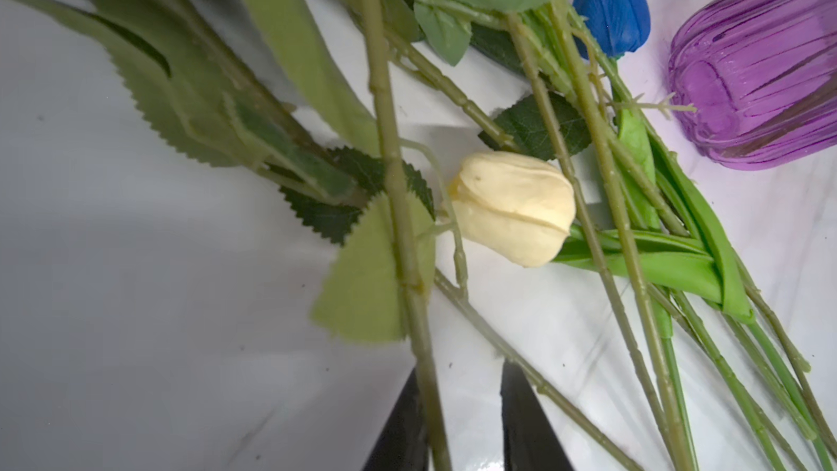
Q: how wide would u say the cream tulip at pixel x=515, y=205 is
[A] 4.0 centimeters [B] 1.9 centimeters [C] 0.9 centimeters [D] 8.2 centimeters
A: [A]
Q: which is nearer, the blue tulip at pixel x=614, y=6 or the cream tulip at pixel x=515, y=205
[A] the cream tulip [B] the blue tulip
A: [A]
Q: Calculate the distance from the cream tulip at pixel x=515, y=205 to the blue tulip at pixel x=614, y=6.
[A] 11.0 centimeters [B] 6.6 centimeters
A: [A]
